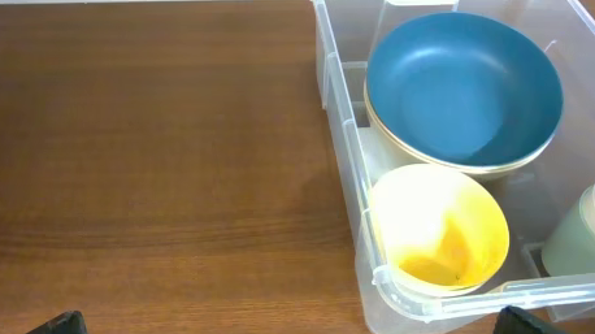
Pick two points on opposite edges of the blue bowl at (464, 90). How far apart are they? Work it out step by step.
Actual size: about 20.2 cm
Endpoints: (370, 64), (559, 118)
Apparent size = sqrt((559 - 370)^2 + (118 - 64)^2) = 197 px
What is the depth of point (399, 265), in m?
0.396
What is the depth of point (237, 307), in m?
0.381
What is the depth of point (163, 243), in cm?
41.3
